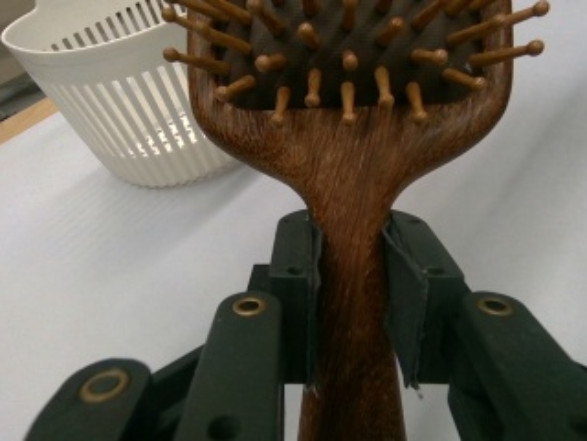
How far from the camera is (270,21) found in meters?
0.08

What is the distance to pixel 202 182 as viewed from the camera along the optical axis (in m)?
0.27

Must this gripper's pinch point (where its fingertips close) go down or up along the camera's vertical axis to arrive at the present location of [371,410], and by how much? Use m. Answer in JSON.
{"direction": "down", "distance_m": 0.030}

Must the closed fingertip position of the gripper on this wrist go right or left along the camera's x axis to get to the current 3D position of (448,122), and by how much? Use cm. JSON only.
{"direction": "right", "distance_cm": 1.9}

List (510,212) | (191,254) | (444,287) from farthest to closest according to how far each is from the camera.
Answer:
(191,254) → (510,212) → (444,287)

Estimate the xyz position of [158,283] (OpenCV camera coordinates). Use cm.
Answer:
(-7.4, 3.5, 22.1)

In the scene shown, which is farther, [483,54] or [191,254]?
[191,254]

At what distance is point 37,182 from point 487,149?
32.0 cm

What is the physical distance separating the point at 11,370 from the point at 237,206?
0.14m

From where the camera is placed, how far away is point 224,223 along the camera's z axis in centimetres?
24.2

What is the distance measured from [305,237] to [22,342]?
0.20 metres

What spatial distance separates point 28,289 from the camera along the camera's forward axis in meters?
0.24

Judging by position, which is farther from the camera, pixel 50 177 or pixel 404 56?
pixel 50 177

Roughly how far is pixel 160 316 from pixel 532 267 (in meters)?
0.18

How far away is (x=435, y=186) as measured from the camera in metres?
0.23

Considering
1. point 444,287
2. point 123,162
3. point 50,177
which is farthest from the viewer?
point 50,177

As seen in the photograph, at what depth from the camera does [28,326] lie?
0.22 m

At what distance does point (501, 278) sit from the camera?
0.18m

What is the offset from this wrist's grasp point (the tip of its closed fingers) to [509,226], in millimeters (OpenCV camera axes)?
(97, -4, 87)

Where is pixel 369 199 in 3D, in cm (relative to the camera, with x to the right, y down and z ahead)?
(1.5, -0.4, 8.0)

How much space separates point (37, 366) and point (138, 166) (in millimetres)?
123

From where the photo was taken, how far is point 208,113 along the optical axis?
0.272ft

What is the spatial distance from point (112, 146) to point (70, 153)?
0.10 metres

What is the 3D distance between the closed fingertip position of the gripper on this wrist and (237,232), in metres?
0.13

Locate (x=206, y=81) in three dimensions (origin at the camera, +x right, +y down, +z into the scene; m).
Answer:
(-0.018, -0.028, 0.081)

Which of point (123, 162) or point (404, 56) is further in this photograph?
point (123, 162)

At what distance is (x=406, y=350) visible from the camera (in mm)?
72
